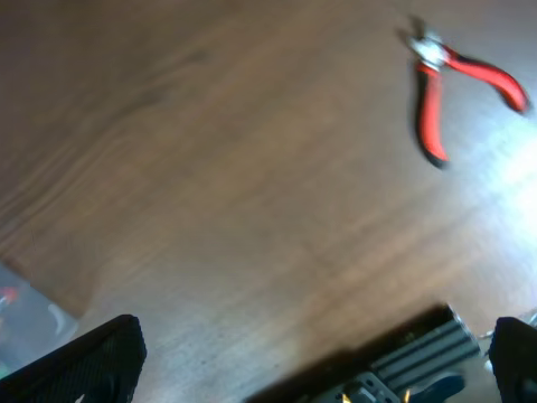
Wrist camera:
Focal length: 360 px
Give me the range from the camera to the cutting pliers. I need it in centimeters. Number only.
Answer: 26.3
Camera view: the cutting pliers left or right of the gripper?
Answer: right
